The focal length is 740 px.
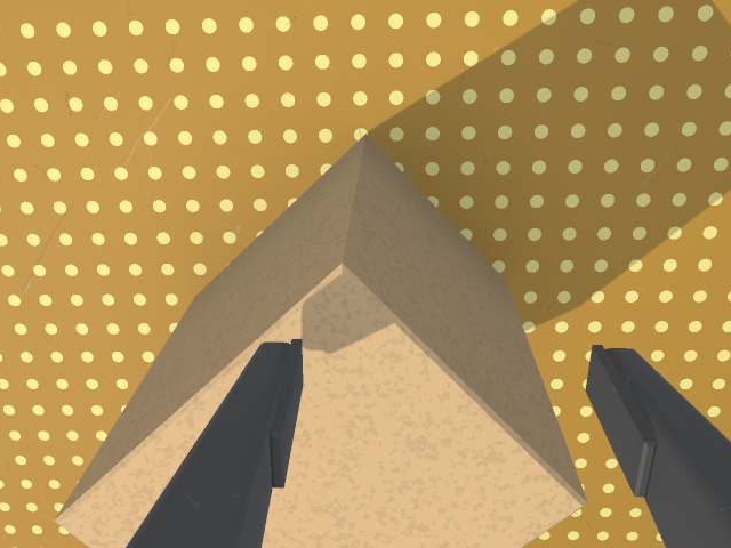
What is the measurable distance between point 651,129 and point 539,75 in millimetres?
34

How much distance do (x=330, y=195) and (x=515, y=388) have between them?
6.0 centimetres

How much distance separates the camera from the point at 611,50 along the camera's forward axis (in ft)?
0.62

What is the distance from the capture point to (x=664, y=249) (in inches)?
8.24

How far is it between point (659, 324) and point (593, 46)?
8.4 centimetres

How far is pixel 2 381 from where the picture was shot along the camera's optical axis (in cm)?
23.4

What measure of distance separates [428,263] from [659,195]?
0.287ft

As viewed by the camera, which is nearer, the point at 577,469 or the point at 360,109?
the point at 360,109

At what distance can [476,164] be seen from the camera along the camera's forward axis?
0.20 m

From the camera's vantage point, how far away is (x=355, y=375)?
114 mm

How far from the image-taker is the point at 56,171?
0.21 meters

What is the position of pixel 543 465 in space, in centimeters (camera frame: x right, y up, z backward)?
(2.9, -3.1, -11.9)

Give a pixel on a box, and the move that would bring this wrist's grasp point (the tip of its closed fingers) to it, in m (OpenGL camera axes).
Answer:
(380, 383), offset (-0.009, -0.004, -0.007)

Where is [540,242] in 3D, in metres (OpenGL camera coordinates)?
(0.050, 0.009, -0.210)

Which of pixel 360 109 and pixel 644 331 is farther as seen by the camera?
pixel 644 331

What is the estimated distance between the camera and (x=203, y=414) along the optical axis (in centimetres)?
11.8

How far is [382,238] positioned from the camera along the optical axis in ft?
0.45
